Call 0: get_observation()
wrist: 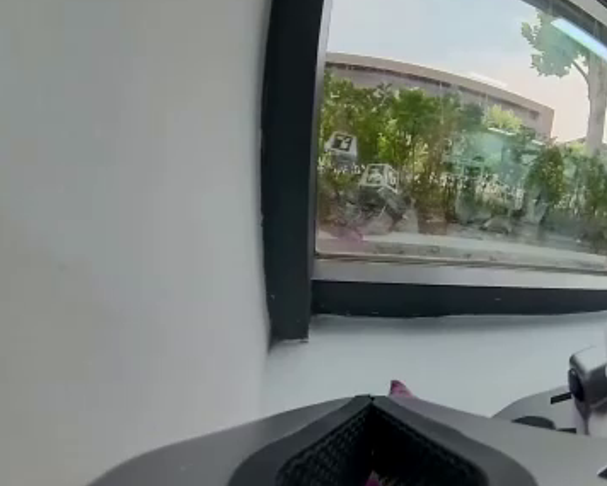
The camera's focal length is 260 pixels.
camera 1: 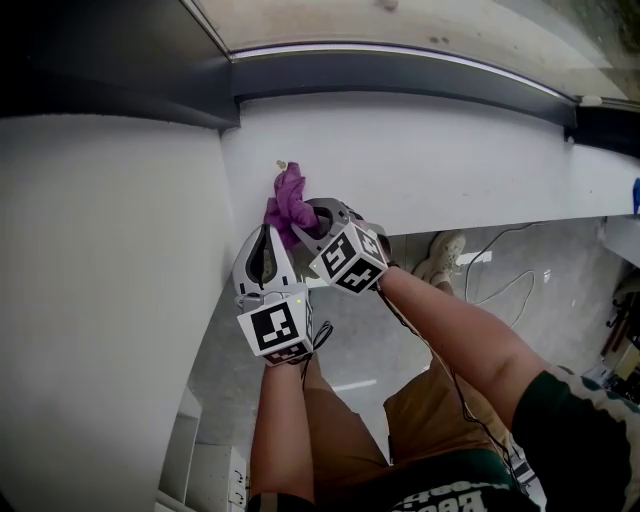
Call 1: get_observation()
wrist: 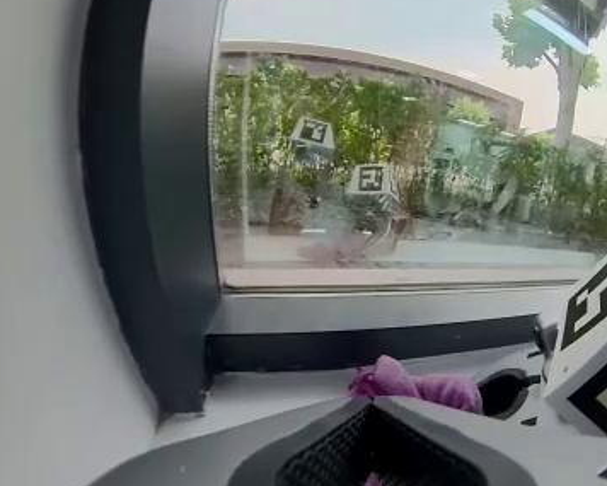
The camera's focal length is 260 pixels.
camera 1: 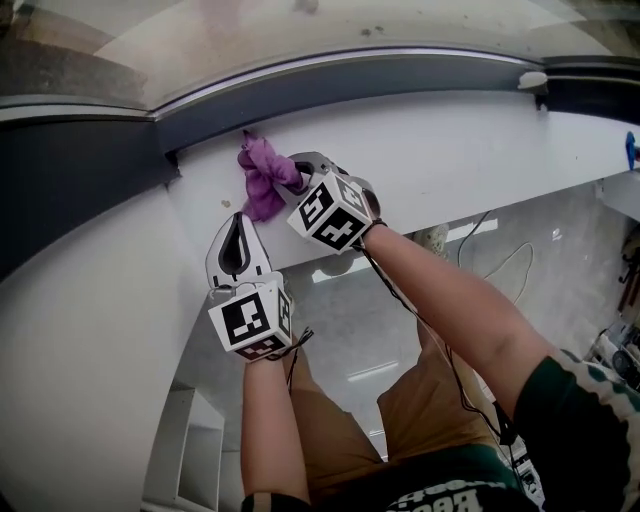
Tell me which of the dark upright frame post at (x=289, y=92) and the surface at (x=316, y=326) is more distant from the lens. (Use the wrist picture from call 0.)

the surface at (x=316, y=326)

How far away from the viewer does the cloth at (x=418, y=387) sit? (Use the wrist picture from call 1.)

15.2 centimetres

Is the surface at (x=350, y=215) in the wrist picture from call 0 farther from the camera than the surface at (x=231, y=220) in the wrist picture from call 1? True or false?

true

